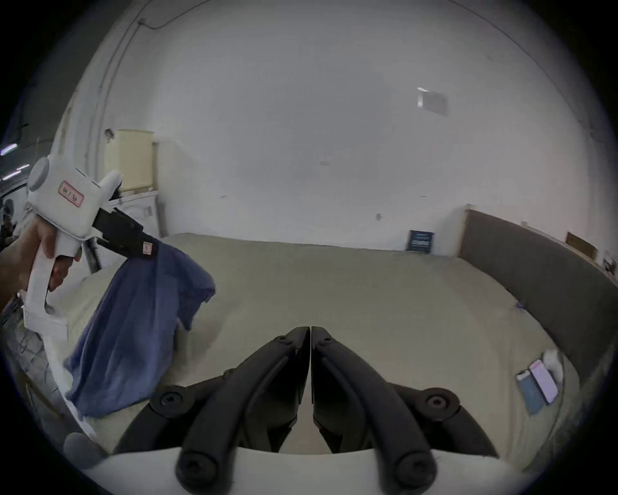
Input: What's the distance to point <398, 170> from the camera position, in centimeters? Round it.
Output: 89 cm
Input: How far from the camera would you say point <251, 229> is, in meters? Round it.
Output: 1.12 m
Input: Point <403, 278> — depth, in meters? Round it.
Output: 0.66 m
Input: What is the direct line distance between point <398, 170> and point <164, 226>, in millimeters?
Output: 1767 mm
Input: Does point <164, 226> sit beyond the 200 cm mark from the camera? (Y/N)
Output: N
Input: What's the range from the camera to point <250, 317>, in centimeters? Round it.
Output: 44 cm
